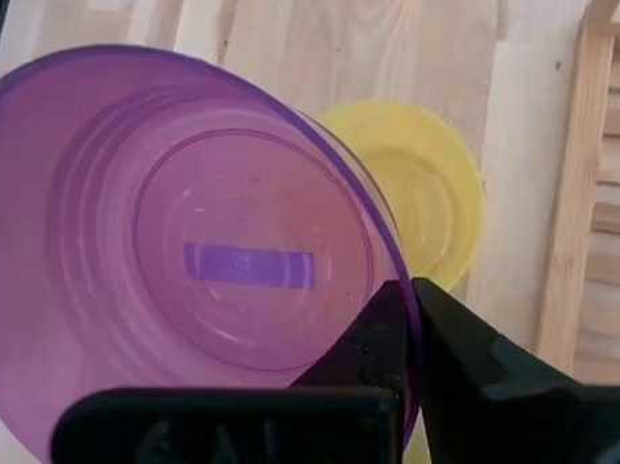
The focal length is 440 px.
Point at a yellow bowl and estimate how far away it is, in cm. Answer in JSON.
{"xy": [413, 152], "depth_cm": 26.7}
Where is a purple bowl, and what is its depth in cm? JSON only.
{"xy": [164, 251], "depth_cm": 13.5}
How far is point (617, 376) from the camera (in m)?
0.221
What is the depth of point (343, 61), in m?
0.296
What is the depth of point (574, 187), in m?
0.233
